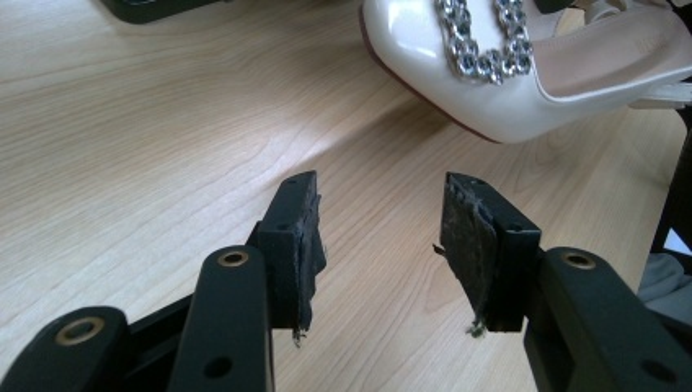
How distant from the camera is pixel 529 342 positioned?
75 mm

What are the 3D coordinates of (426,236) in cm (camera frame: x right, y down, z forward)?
(5.0, 2.5, 21.9)

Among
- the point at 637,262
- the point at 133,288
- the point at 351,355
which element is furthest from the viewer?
the point at 637,262

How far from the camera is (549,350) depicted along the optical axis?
0.227 ft

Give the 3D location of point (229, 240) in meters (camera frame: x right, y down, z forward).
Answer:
(-0.056, 0.022, 0.170)

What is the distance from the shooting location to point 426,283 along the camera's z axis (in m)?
0.205

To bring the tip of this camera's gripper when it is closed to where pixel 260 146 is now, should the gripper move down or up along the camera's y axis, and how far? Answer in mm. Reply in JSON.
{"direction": "up", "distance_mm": 30}

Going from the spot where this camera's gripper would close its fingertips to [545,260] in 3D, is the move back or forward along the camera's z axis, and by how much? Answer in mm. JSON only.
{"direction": "back", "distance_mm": 41}

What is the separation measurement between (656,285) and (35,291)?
0.419 metres

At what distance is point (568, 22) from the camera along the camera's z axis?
42.2 cm

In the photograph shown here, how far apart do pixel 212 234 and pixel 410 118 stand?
0.514 ft

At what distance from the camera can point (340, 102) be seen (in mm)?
233

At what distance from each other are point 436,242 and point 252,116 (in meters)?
0.133

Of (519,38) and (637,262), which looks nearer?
(519,38)

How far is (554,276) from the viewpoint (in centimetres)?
6.7

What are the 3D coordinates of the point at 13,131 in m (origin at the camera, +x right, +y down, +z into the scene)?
(-0.144, -0.028, 0.152)

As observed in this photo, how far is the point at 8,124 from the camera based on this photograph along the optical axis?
15.2 cm

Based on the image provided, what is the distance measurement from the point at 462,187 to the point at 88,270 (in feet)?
0.487

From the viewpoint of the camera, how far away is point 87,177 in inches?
6.16

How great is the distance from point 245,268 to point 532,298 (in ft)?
0.200

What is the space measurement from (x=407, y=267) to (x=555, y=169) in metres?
0.184

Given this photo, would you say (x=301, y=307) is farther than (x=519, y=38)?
No

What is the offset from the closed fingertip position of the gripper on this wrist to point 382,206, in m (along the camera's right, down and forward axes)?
(0.012, 0.004, 0.103)

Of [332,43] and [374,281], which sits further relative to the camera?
[332,43]

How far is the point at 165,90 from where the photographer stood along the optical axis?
0.187 m

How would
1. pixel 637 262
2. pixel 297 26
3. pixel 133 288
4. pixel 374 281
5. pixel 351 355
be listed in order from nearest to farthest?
1. pixel 133 288
2. pixel 351 355
3. pixel 374 281
4. pixel 297 26
5. pixel 637 262

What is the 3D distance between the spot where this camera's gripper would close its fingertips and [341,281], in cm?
8.6
